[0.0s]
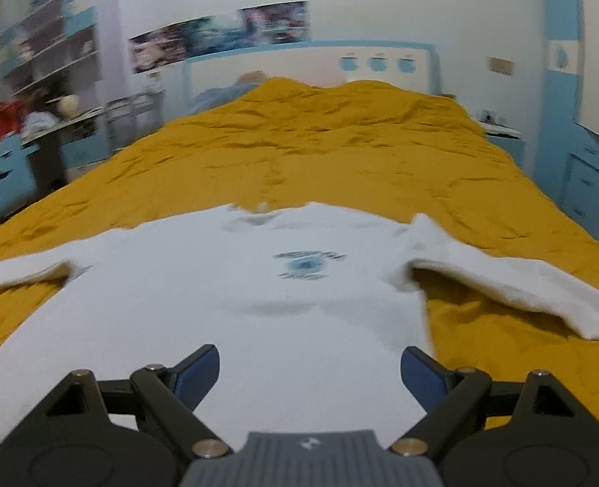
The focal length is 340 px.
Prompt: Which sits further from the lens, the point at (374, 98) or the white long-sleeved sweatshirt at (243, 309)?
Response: The point at (374, 98).

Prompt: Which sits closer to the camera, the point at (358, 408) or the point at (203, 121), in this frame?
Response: The point at (358, 408).

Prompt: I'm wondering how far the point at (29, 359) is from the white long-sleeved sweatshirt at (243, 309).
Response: 264 mm.

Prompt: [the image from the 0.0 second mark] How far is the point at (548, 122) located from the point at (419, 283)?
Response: 2059 mm.

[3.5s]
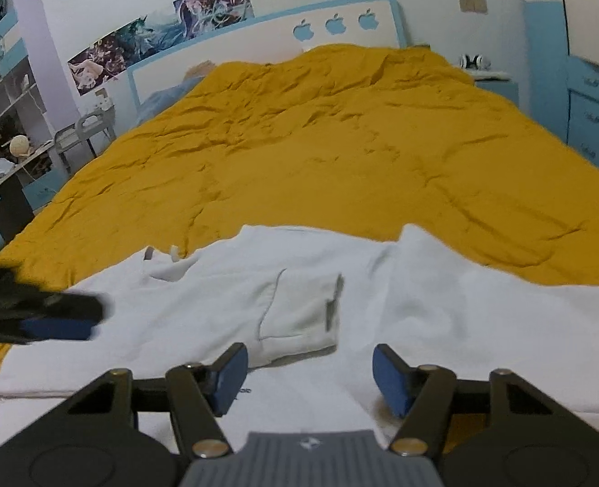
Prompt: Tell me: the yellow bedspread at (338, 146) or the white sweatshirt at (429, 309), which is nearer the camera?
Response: The white sweatshirt.

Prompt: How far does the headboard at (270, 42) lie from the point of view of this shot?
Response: 1553 mm.

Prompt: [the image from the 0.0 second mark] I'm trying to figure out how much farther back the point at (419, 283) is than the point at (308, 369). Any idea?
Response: 89 mm.

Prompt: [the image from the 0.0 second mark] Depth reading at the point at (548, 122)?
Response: 1611 mm.

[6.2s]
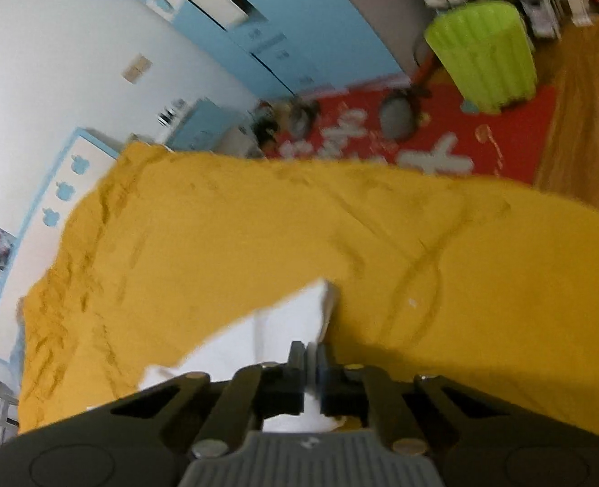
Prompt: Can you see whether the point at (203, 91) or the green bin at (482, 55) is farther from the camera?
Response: The point at (203, 91).

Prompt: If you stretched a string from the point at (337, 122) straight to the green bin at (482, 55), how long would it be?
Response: 779 mm.

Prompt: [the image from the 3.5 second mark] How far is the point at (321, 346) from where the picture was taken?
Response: 241 mm.

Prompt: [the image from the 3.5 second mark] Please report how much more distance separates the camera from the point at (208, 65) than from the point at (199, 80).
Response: 216 mm.

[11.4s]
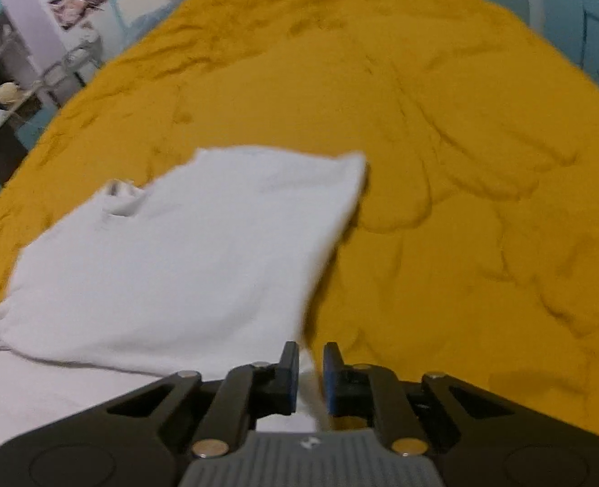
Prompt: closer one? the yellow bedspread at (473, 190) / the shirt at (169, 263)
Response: The yellow bedspread.

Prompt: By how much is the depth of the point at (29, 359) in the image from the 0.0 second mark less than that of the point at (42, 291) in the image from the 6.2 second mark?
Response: 991 mm.

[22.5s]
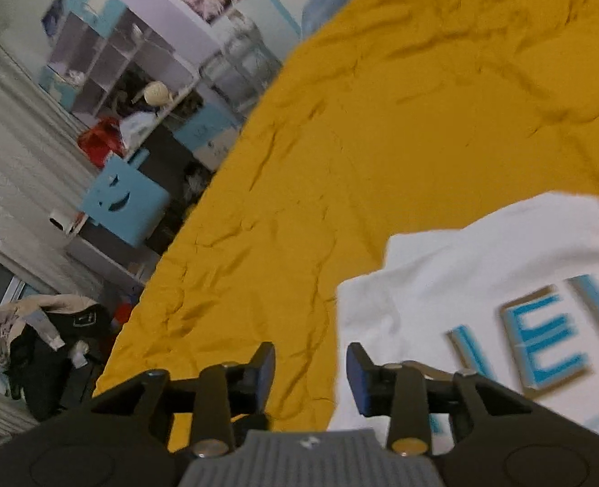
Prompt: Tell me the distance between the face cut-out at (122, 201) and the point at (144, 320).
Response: 1255 mm.

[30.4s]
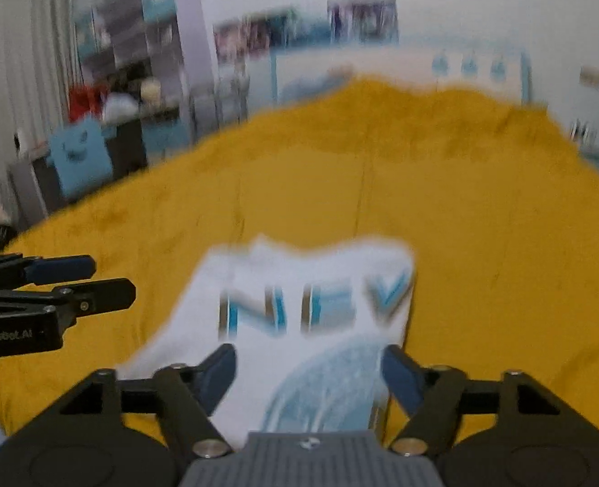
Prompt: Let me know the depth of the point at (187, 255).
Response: 550 mm.

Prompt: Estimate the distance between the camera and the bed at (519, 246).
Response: 446 mm.

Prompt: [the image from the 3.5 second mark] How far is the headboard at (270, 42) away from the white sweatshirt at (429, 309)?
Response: 1751 mm.

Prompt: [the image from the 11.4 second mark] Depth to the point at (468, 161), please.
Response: 249 mm.

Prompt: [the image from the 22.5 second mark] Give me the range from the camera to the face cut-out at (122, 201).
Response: 1645 mm.

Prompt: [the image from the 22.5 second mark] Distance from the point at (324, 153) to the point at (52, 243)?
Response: 2224 mm.

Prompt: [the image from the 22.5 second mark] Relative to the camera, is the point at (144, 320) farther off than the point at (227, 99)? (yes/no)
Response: No.

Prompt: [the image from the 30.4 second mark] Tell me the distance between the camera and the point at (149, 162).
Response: 2261 mm.

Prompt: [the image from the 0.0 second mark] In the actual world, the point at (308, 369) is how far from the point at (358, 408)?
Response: 58 mm.

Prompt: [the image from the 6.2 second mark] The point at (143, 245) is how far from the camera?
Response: 629 mm.

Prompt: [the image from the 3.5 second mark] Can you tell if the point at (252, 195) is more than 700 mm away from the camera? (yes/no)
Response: No.

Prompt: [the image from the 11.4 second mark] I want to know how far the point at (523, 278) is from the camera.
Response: 167 mm.

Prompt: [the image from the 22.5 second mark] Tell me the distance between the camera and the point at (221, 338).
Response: 464 mm.

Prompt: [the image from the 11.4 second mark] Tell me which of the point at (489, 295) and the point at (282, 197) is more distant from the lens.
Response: The point at (282, 197).

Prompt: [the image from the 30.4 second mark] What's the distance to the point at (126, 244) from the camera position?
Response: 624 mm.

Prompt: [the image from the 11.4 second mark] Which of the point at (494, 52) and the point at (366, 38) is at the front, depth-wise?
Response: The point at (494, 52).

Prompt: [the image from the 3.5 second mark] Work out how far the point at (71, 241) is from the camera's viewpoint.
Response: 634 mm.

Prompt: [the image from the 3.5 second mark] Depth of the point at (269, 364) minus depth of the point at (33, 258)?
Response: -384 mm.

